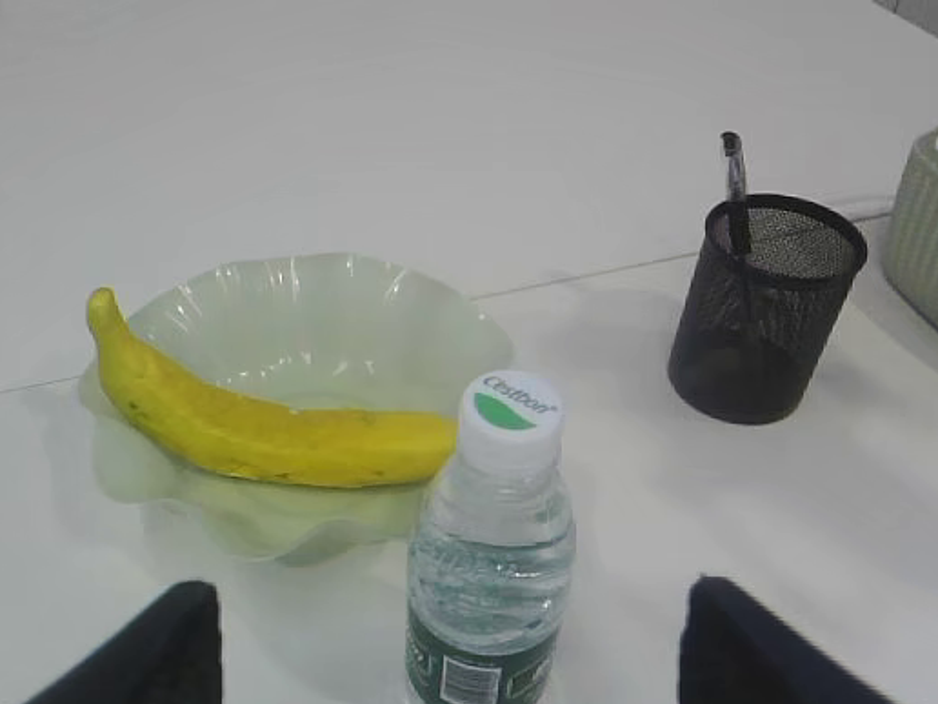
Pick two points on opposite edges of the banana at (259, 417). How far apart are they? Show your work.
True size ≈ 16.8 cm
Endpoints: (98, 356), (419, 479)
Size in the image = √((419 − 98)² + (479 − 356)²) = 344 px
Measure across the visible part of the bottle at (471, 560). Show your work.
True size ≈ 5.6 cm
Endpoints: (410, 559), (571, 563)
Size in the image = √((571 − 410)² + (563 − 559)²) = 161 px
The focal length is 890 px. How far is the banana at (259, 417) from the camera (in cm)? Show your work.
Depth = focal length × true size ÷ size in the image = 890 × 16.8 ÷ 344 = 43.5 cm
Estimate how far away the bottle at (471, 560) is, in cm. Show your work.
Depth = focal length × true size ÷ size in the image = 890 × 5.6 ÷ 161 = 31.0 cm
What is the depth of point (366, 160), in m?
0.73
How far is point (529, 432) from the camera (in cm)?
25.7
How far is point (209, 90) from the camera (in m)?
0.81
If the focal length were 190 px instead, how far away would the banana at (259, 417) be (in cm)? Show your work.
Depth = focal length × true size ÷ size in the image = 190 × 16.8 ÷ 344 = 9.3 cm
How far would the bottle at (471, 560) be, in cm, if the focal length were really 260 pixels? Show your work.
Depth = focal length × true size ÷ size in the image = 260 × 5.6 ÷ 161 = 9.0 cm
